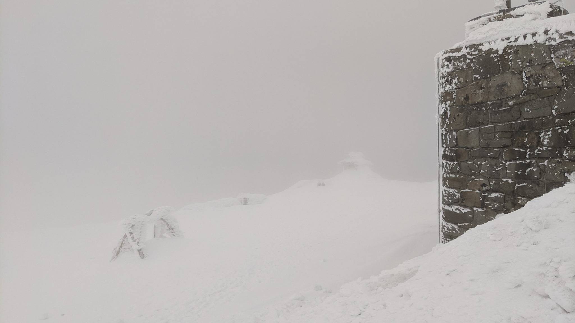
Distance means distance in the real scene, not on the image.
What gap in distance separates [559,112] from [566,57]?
29.2 inches

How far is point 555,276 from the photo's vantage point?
1.71 meters

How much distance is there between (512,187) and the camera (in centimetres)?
374

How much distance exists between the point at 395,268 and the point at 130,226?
9.33m

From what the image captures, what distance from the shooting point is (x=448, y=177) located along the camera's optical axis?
4.43 metres

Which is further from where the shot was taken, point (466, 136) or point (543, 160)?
point (466, 136)

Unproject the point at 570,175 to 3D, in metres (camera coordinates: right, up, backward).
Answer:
(3.69, -0.18, -3.31)

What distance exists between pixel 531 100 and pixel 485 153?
912mm

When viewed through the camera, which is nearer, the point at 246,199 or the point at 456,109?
the point at 456,109

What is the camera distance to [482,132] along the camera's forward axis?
4.04 m

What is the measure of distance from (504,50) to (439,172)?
2.10 meters

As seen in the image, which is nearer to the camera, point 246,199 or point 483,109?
point 483,109

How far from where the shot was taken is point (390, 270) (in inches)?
123

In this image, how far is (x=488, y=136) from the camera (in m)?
3.98

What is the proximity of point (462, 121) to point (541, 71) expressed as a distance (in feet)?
3.66

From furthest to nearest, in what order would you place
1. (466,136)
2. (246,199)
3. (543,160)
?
(246,199) → (466,136) → (543,160)

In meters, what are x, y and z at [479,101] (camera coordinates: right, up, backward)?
(3.08, 0.95, -4.08)

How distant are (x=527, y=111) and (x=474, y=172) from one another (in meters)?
1.08

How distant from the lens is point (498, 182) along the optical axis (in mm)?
3871

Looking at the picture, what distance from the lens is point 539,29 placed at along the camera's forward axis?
3.64m

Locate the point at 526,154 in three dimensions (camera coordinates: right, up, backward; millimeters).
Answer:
(3418, 94, -3639)

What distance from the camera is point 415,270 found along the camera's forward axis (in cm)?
285

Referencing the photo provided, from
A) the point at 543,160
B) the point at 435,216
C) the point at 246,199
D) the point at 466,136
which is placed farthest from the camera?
the point at 246,199
